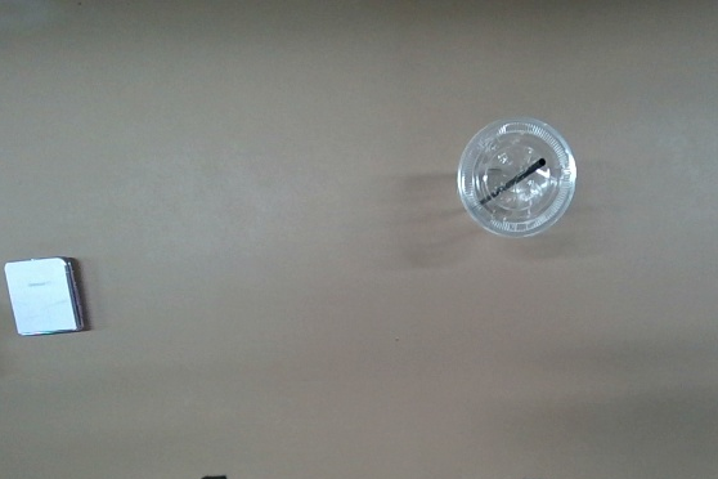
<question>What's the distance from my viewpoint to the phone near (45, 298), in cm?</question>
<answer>It's about 57.1 cm away.</answer>
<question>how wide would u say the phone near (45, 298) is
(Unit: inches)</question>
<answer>The phone near (45, 298): about 3.1 in.</answer>
